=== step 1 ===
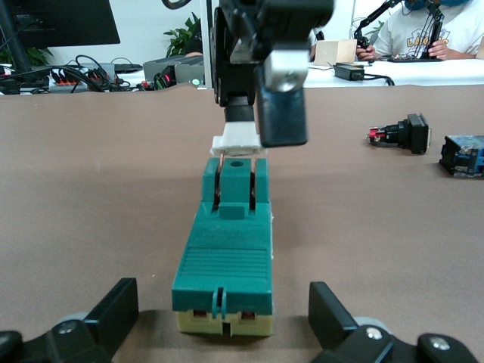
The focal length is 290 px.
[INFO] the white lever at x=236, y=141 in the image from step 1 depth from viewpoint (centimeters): 20.8
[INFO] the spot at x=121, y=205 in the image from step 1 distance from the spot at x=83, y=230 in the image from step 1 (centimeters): 3.7
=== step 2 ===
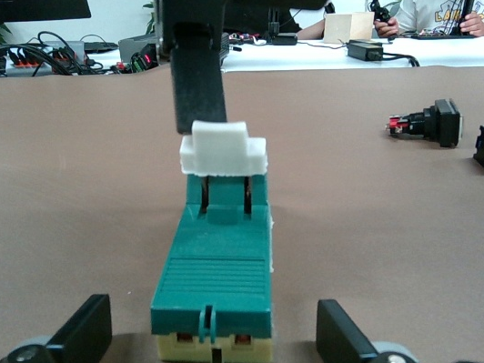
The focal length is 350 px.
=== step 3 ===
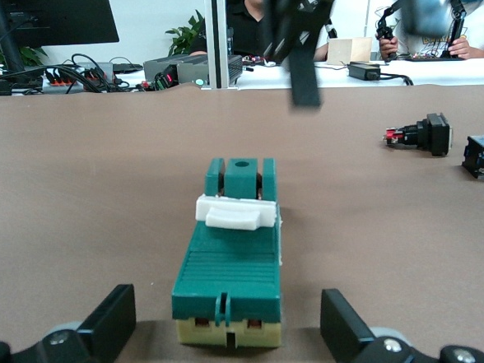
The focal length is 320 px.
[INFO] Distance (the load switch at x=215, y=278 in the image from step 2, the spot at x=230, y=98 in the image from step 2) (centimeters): 39.5
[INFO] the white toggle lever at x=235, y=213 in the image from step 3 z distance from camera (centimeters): 15.6
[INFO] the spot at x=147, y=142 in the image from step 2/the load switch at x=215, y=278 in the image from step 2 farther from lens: spot at x=147, y=142 in the image from step 2
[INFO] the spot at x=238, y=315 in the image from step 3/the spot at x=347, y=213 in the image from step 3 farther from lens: spot at x=347, y=213 in the image from step 3
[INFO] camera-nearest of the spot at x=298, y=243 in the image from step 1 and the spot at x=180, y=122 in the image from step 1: spot at x=298, y=243 in the image from step 1
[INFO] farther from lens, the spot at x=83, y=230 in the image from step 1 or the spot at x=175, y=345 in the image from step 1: spot at x=83, y=230 in the image from step 1
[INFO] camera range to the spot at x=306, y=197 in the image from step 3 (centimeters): 25.3
